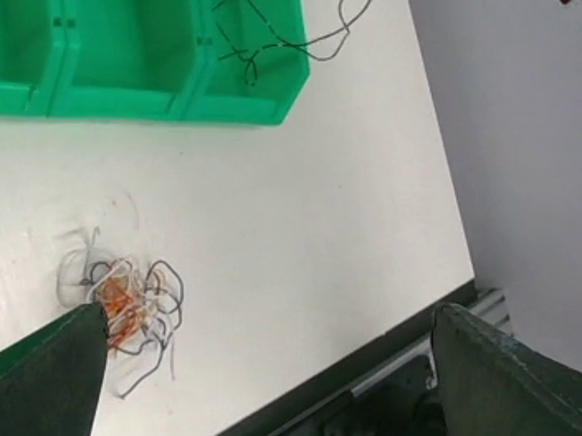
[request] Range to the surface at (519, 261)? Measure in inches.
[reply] Approx. 36.2 in
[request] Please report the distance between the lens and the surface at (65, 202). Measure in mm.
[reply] Approx. 524 mm
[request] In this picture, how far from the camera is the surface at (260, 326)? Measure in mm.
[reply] Approx. 646 mm
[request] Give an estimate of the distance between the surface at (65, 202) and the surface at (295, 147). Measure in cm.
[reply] Approx. 26.9 cm
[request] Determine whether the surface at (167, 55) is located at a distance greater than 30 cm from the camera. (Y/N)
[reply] Y
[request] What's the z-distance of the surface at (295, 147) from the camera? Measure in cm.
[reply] Approx. 70.6 cm
